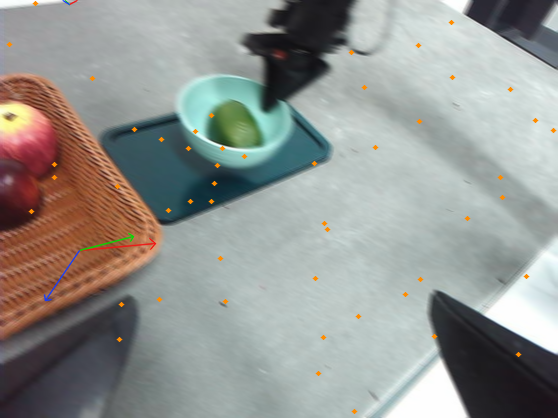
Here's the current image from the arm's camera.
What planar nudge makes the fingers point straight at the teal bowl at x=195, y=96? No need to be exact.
11cm left, 3cm up

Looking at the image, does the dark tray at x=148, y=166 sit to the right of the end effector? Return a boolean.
False

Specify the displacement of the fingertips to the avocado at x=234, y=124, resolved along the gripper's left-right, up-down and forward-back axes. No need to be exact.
6cm left, 0cm up, 36cm forward

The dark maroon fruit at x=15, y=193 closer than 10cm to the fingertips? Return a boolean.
False

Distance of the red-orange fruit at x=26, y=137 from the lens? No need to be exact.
38cm

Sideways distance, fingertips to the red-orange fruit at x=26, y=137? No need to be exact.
25cm left

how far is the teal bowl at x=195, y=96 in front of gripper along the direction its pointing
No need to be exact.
37cm

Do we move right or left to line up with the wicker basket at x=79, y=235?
Left

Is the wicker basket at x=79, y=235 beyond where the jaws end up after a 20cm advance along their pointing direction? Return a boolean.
True

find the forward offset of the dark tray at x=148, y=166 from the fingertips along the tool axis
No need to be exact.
36cm

